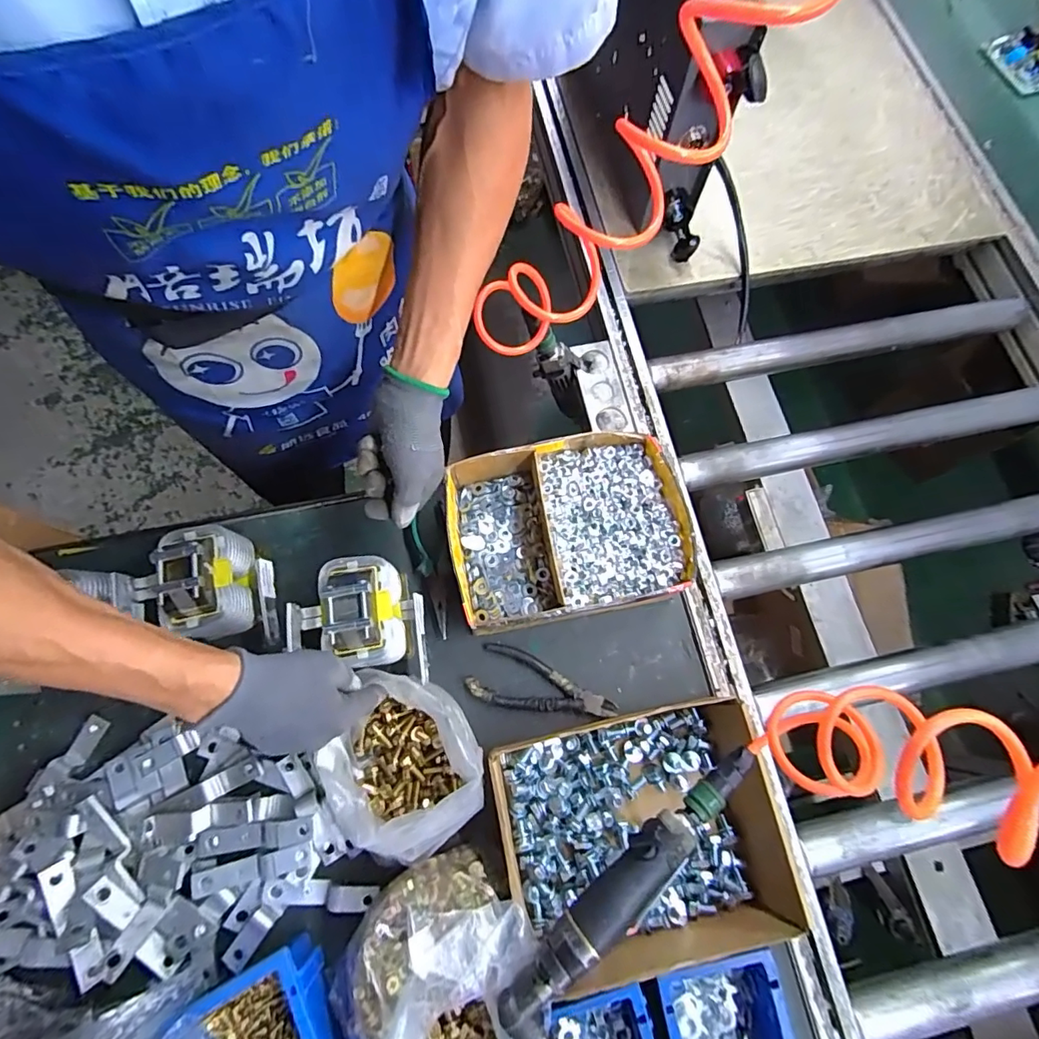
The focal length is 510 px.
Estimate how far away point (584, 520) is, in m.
0.539
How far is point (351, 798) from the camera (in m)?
0.445
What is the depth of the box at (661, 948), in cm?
48.9
